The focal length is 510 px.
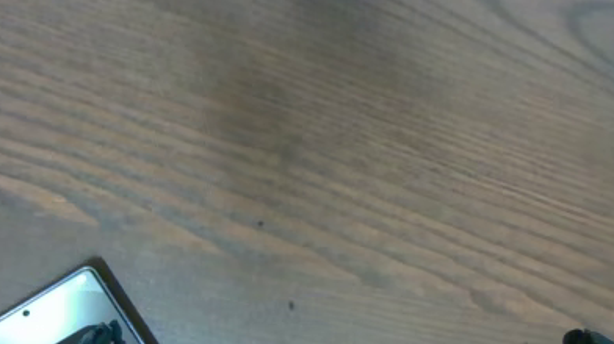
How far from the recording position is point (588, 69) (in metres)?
0.400

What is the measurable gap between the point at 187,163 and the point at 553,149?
10.65 inches

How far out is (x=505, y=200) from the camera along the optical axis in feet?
1.185

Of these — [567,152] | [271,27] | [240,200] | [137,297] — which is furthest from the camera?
[567,152]

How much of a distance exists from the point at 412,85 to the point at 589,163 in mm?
159

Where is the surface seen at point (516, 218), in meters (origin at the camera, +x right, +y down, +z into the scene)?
(0.154, 0.034, 0.361)

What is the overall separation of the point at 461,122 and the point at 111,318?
26.0cm

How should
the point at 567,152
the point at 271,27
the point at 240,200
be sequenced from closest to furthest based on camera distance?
the point at 240,200, the point at 271,27, the point at 567,152

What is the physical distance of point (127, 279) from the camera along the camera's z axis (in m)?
0.302

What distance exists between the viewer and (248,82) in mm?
339

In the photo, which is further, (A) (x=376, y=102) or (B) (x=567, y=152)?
(B) (x=567, y=152)

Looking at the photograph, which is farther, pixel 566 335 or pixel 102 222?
pixel 566 335

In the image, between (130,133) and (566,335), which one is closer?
(130,133)

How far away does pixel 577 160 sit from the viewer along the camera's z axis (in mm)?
381

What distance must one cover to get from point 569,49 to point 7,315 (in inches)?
16.91

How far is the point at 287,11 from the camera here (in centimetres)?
35.3

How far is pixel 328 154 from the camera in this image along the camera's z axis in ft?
1.117

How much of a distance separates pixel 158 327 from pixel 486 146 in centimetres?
25.2

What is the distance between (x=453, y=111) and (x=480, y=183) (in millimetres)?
56

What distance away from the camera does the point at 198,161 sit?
1.058 feet

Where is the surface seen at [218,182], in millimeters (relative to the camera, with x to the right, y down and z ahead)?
(-54, 6, 323)

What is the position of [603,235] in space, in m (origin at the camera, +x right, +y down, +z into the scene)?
(0.231, 0.049, 0.374)

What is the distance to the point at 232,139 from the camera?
32.9 centimetres
